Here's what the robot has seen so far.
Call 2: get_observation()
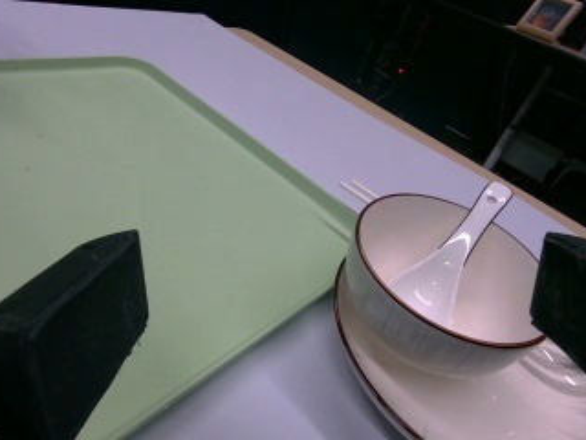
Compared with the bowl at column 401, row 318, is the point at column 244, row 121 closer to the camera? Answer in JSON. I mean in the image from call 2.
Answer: {"result": false}
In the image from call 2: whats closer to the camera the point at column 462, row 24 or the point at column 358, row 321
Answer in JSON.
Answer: {"result": "point at column 358, row 321"}
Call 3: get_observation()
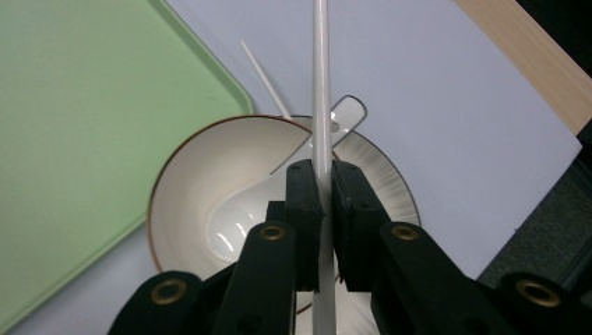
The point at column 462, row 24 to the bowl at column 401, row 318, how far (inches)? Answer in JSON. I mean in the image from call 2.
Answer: {"result_in": 53.8}
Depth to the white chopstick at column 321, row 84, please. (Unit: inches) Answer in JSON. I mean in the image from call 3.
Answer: {"result_in": 4.4}
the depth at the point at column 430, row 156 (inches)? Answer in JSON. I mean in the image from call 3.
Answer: {"result_in": 10.6}
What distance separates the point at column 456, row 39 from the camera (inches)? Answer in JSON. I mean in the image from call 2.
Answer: {"result_in": 66.0}
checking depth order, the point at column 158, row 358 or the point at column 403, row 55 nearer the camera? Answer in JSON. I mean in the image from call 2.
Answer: {"result": "point at column 158, row 358"}
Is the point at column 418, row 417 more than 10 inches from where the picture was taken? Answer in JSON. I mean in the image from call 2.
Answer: {"result": false}
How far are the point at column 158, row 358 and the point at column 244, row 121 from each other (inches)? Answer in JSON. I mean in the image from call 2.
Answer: {"result_in": 11.6}
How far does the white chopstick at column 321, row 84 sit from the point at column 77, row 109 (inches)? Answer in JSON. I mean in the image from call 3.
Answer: {"result_in": 8.4}
